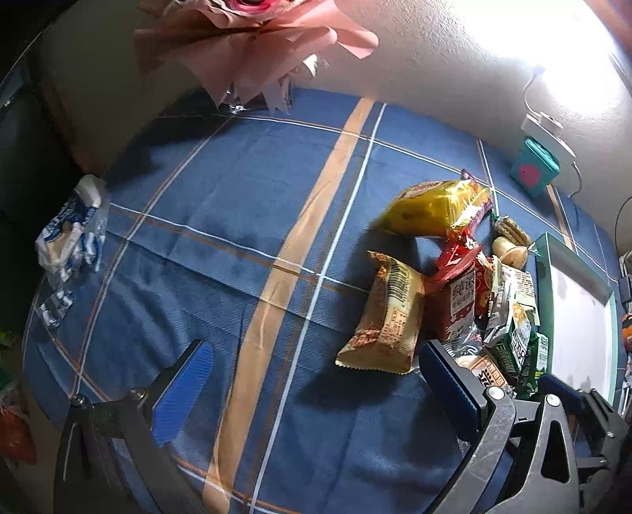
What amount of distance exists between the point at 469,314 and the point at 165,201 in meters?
0.351

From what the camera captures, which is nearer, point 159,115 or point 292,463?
point 292,463

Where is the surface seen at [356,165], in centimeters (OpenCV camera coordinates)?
(5.2, -13.3, 28.1)

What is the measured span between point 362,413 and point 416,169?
0.964 feet

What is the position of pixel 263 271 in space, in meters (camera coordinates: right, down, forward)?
(-0.047, 0.000, 0.217)

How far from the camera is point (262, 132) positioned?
310 millimetres

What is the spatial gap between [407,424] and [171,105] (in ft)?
2.221

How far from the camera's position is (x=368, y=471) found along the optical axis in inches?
5.72

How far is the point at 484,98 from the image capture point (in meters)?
0.271

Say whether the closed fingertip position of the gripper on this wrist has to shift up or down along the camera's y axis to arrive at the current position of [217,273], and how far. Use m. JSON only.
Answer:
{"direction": "up", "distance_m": 0.033}

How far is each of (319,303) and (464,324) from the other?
13.0cm

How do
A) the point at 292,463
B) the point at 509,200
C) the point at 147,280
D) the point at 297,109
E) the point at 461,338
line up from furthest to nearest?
the point at 297,109
the point at 509,200
the point at 147,280
the point at 461,338
the point at 292,463

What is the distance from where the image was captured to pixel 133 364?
0.567ft

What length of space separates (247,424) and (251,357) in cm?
5.8

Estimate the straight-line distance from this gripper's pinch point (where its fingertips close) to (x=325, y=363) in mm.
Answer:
68

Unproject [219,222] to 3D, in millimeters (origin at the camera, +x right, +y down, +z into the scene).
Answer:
(-101, -51, 240)

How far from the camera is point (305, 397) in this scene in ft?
0.569

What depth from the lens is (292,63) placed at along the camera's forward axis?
0.198m

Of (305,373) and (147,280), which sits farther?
(147,280)

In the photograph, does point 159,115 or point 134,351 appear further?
point 159,115

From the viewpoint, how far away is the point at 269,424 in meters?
0.163

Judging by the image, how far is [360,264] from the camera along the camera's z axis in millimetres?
223

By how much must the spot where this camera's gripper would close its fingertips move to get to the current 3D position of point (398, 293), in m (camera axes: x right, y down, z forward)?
(0.062, -0.019, 0.040)

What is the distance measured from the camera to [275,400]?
0.172 m

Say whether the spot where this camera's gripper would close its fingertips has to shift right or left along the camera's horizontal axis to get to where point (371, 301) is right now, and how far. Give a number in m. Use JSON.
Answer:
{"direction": "right", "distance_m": 0.045}

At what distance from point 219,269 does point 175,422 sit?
166 millimetres

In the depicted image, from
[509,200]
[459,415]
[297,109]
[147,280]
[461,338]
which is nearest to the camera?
[459,415]
